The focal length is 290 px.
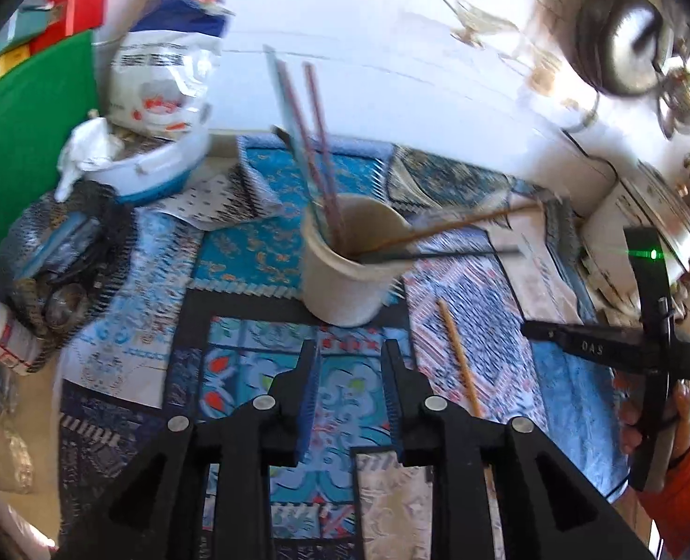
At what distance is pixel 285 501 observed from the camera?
0.571 feet

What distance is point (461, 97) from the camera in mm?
340

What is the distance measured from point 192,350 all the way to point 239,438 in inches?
7.95

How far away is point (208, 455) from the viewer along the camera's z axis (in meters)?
0.065

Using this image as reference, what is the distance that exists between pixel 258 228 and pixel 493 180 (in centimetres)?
40.5

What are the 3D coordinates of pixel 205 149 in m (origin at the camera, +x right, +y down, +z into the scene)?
(-0.176, -0.162, 0.304)

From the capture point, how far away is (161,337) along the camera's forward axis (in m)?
0.228

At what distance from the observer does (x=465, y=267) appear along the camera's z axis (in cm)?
37.0

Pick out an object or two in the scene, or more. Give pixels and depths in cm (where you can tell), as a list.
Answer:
- beige cup (343,275): 20.5 cm
- dark pot (629,45)
- mesh basket (62,256)
- tub (159,164): 23.3 cm
- green board (29,143)

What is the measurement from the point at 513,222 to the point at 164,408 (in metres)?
0.596

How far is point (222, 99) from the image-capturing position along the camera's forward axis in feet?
1.090

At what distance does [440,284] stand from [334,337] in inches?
6.04

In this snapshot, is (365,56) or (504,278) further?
(504,278)

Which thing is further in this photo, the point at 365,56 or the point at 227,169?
the point at 227,169

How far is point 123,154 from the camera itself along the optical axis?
0.833 feet

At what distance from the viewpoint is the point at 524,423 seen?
6.3 centimetres

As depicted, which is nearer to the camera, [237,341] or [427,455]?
[427,455]

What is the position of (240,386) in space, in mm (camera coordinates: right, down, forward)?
(-90, 91, 224)
